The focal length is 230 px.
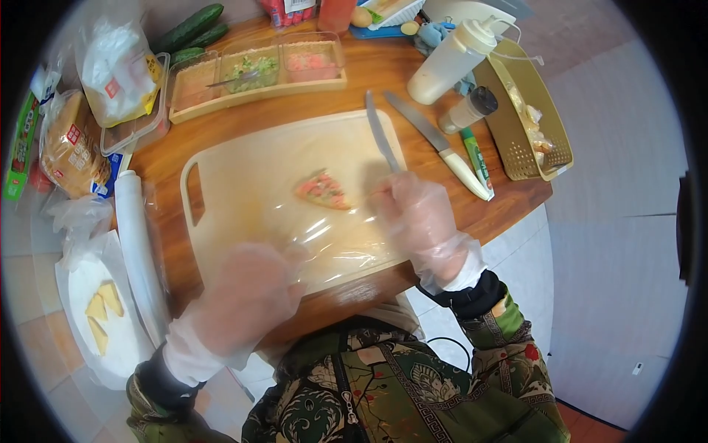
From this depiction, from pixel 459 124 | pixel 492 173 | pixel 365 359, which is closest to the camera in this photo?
pixel 365 359

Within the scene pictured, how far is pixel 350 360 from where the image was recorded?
25.7cm

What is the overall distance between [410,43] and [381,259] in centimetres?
44.3

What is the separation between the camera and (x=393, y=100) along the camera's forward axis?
326 millimetres

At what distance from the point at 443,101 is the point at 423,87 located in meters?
0.070

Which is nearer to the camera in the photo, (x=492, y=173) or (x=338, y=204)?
(x=338, y=204)

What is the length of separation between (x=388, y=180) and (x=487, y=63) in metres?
0.331

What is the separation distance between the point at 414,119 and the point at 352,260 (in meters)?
0.249

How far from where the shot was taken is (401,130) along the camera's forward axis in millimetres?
331

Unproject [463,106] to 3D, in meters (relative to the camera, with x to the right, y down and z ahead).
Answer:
(0.174, -0.183, 0.275)

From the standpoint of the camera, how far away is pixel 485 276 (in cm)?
23.9

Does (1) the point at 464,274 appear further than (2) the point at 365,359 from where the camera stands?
No

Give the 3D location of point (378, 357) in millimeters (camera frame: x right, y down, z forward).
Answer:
(41, 171, 264)

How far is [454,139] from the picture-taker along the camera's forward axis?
35.5 centimetres

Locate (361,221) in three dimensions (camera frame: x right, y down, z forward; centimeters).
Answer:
(1.9, -1.0, 31.3)

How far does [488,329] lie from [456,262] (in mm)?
118

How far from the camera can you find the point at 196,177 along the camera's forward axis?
0.877 feet

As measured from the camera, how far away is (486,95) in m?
0.237

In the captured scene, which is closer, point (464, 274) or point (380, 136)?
point (464, 274)

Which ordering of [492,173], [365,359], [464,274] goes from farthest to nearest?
[492,173], [365,359], [464,274]

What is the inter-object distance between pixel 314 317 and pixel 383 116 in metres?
0.318

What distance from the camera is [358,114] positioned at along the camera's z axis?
313mm

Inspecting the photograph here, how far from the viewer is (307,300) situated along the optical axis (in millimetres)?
301
